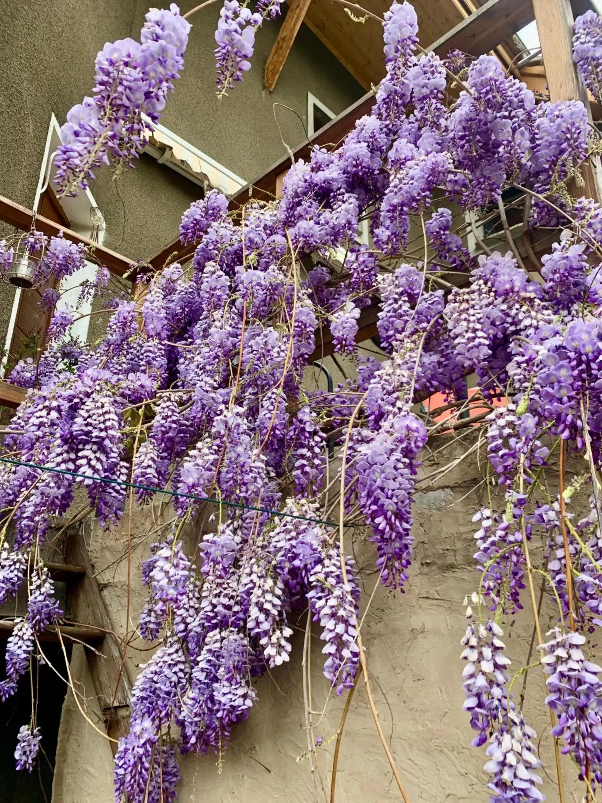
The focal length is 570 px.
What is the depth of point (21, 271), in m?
2.68
